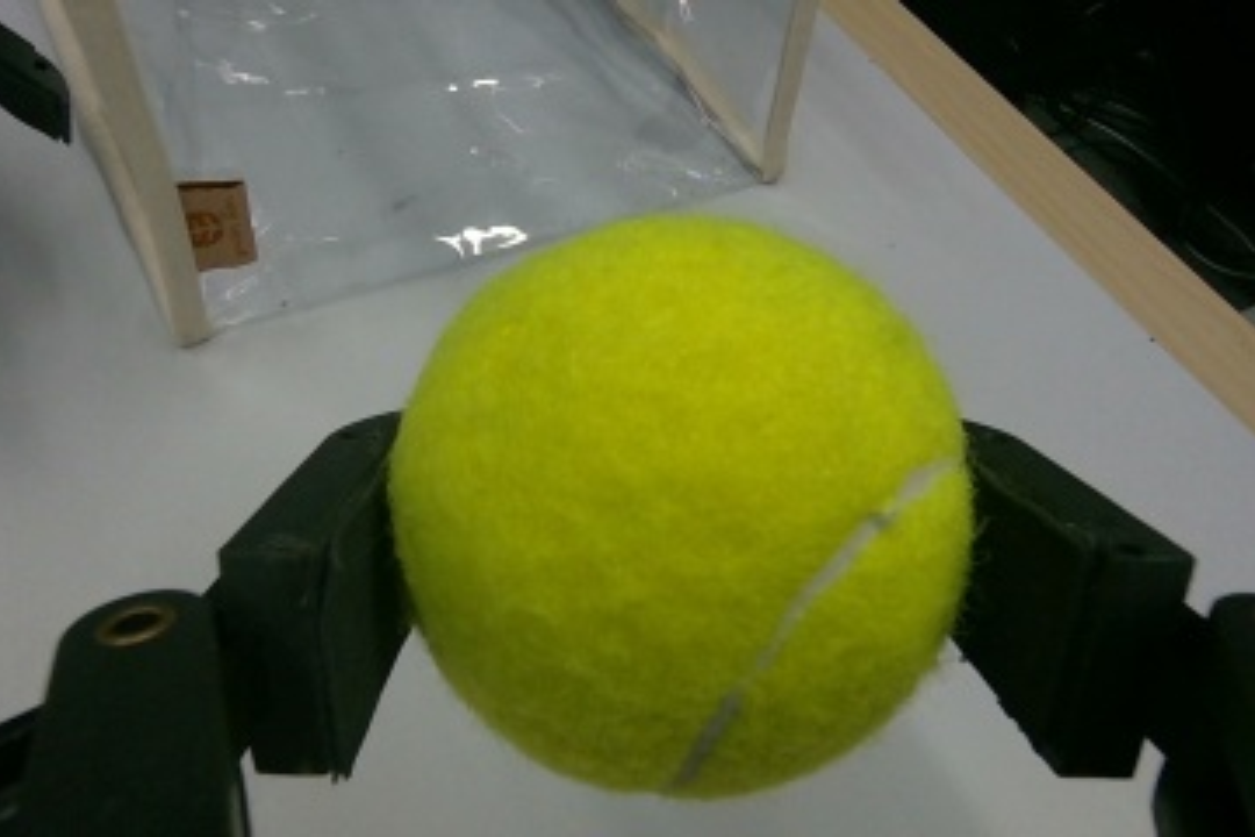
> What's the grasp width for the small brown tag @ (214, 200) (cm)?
1.7 cm
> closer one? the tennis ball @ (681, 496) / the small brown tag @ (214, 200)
the tennis ball
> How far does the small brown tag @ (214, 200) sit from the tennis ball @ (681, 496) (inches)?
7.7 in
